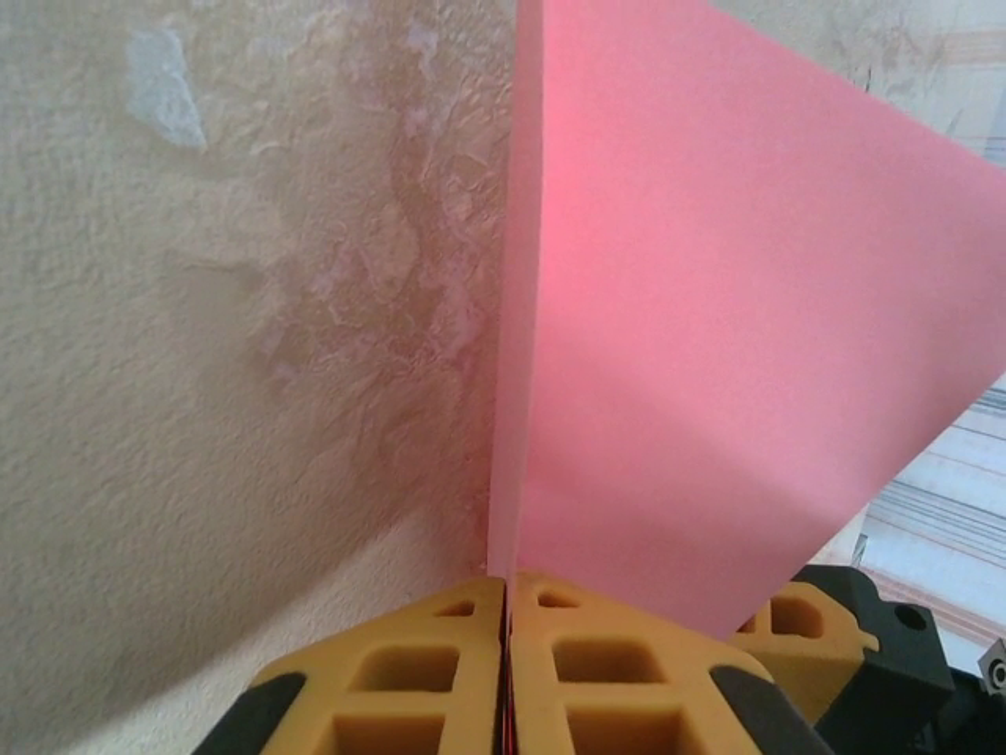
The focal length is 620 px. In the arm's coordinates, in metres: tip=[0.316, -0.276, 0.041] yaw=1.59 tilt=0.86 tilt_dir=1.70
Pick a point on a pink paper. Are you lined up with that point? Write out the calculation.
Pink paper: at (654, 447)
Spot straight below the gripper: (399, 534)
Offset right in the picture ≈ 0.029 m
Offset up in the picture ≈ 0.016 m
Picture right, in the arm's axes = (cos(yaw), sin(yaw)) = (cos(1.59), sin(1.59)) = (-0.019, 1.000)
Picture up, in the arm's axes = (-sin(yaw), cos(yaw)) = (-1.000, -0.019)
Move = offset right * picture right + offset up * picture up = 0.029 * (-0.019, 1.000) + 0.016 * (-1.000, -0.019) = (-0.017, 0.029) m
Target = tip + move = (0.316, -0.276) + (-0.017, 0.029) = (0.299, -0.247) m
Length of the move = sqrt((-0.017)^2 + 0.029^2) = 0.034 m
Lined up (within 0.02 m)? 0.034 >= 0.02, so no
